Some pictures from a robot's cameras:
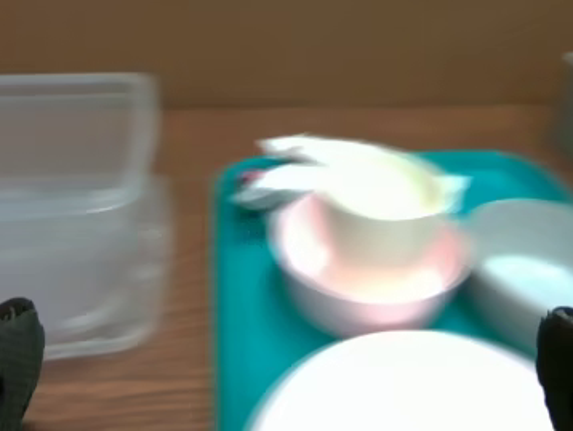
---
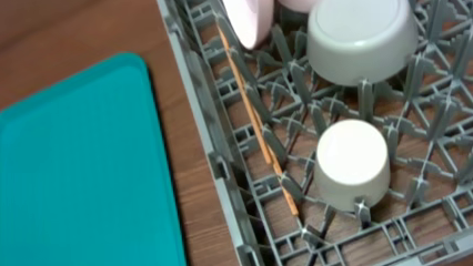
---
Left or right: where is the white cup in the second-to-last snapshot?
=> right
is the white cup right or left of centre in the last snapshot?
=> right
